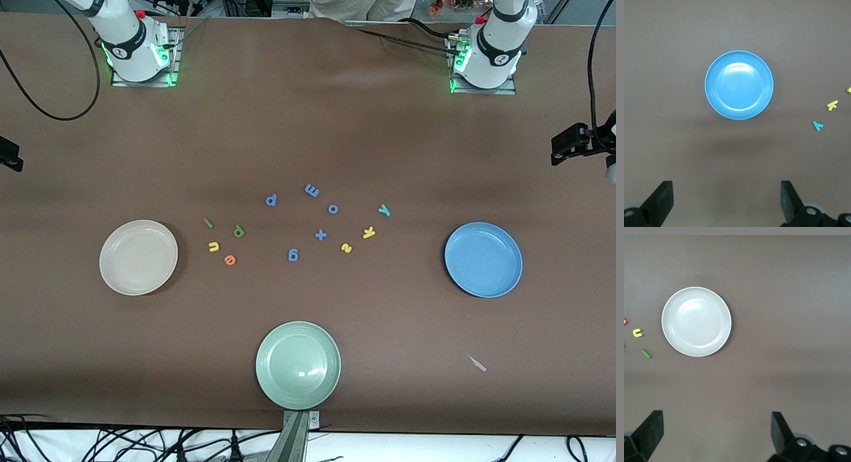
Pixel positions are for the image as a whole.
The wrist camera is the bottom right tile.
How far the fingers are from the beige plate located at (696, 321) in mm? Roughly is fine. Leave out the unit.
Answer:
414
